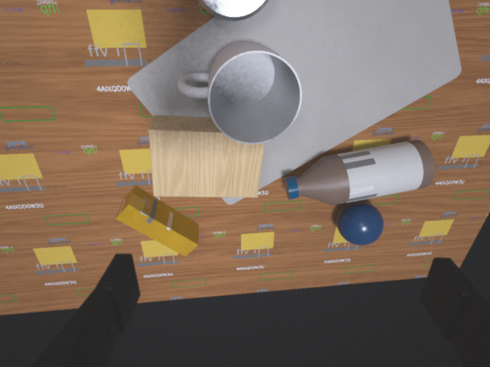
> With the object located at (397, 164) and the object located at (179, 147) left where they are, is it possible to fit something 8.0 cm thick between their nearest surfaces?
No.
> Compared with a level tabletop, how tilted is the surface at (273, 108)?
86 deg.
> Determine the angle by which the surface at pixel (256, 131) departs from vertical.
1 deg.
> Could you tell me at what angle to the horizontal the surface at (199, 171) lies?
0 deg.
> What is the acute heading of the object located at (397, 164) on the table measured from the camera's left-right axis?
9 deg.
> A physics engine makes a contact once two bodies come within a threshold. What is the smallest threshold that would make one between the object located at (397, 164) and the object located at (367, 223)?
2.2 cm.
